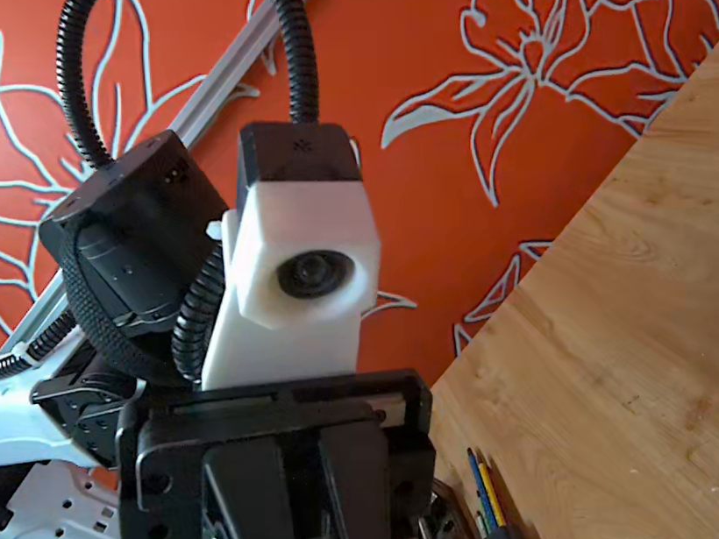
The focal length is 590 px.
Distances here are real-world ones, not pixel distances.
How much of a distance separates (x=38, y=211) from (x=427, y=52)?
48.8 cm

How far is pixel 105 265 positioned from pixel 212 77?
472 mm

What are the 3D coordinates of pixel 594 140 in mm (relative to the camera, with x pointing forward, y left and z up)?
(759, -313, 161)

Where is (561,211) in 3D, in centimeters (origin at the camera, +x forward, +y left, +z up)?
(77.9, -27.4, 7.5)

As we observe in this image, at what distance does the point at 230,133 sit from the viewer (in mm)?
698

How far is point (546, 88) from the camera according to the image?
73.5cm

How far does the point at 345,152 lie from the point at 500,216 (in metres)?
0.634

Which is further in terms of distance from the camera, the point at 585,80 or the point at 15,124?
the point at 585,80

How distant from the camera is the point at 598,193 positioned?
710 millimetres

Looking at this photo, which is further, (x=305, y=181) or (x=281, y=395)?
(x=281, y=395)

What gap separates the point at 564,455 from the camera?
51.0cm

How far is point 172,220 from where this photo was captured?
9.38 inches

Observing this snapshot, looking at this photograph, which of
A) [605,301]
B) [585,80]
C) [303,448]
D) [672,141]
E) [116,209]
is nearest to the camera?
[303,448]

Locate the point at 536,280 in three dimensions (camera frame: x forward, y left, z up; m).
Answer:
(0.711, -0.217, -0.010)

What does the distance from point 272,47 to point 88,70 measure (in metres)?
0.204

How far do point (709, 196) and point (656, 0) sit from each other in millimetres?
313

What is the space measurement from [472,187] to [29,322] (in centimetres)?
55.7

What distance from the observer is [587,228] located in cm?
68.8

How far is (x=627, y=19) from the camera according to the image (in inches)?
28.48

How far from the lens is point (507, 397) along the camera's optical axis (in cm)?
62.2

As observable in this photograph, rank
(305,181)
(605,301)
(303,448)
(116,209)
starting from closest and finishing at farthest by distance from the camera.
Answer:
(305,181)
(303,448)
(116,209)
(605,301)

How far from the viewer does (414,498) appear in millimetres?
209

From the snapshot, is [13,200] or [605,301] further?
[13,200]
